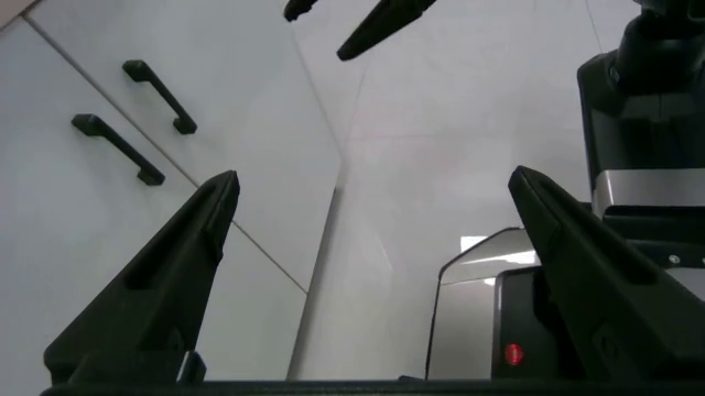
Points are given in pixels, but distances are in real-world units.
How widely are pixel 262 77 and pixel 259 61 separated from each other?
28mm

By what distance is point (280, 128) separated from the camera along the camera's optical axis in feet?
2.296

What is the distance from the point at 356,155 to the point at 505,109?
0.472 m

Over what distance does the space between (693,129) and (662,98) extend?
0.052 metres

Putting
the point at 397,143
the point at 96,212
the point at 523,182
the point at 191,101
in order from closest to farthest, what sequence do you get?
the point at 523,182 < the point at 96,212 < the point at 191,101 < the point at 397,143

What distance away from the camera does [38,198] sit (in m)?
0.315

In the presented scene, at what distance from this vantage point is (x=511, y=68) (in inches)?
46.39

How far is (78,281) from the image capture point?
0.347 meters

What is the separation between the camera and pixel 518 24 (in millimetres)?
1290

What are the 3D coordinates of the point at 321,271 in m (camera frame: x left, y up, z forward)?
(0.075, -0.180, 0.954)

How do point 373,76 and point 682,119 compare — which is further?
point 373,76

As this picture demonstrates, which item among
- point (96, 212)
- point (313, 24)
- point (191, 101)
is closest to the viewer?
point (96, 212)

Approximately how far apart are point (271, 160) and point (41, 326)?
42.2cm

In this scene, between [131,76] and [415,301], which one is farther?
[415,301]

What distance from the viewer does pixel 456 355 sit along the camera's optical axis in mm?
556

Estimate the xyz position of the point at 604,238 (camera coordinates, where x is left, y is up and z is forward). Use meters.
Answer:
(-0.071, -0.010, 0.099)

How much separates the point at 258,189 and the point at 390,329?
1.473 feet

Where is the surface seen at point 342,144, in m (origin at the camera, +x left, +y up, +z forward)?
(0.025, 0.193, 1.194)

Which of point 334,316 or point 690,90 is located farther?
point 334,316

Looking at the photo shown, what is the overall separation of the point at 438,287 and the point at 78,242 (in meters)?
0.506

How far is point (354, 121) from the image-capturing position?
1.243 m

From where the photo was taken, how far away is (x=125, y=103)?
39.3 centimetres

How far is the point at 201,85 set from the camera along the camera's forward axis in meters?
0.503
